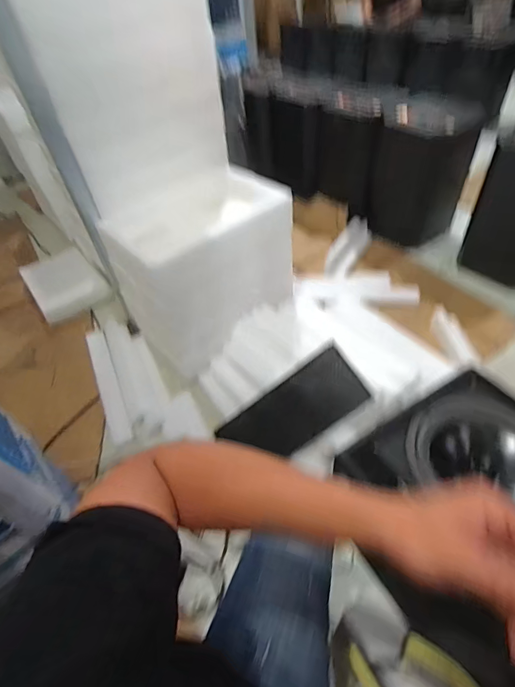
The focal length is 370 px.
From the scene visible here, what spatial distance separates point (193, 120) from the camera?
133.6 cm

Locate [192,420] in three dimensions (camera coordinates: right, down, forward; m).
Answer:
(-0.240, 0.287, 1.380)

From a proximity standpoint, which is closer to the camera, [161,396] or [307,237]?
[161,396]

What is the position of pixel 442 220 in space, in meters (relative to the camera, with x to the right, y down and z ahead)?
(0.964, -0.638, 1.939)

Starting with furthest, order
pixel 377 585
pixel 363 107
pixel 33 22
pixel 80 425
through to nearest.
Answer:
pixel 363 107
pixel 80 425
pixel 33 22
pixel 377 585

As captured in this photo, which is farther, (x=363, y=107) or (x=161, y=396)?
(x=363, y=107)

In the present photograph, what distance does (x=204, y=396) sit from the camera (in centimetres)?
143.0

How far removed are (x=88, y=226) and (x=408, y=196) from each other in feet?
4.847

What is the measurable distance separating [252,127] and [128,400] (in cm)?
184.7

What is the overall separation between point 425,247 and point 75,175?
1.662m

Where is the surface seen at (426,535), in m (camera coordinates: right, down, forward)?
(0.121, 0.137, 0.266)

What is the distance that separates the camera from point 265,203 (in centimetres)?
132.4

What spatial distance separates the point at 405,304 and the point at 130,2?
1426mm

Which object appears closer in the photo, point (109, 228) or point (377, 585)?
point (377, 585)

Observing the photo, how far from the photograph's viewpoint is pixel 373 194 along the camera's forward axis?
194.6cm

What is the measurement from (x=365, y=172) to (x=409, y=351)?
3.459ft

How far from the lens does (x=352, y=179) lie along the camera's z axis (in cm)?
201.4

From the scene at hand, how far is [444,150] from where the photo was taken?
171.2cm

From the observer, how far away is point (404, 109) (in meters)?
1.748

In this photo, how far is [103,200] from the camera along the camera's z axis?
4.364ft

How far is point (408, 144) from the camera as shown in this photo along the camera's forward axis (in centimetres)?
170.2

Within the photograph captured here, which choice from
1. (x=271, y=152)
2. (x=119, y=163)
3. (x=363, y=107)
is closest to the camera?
(x=119, y=163)

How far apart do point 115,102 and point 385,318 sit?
1.258m
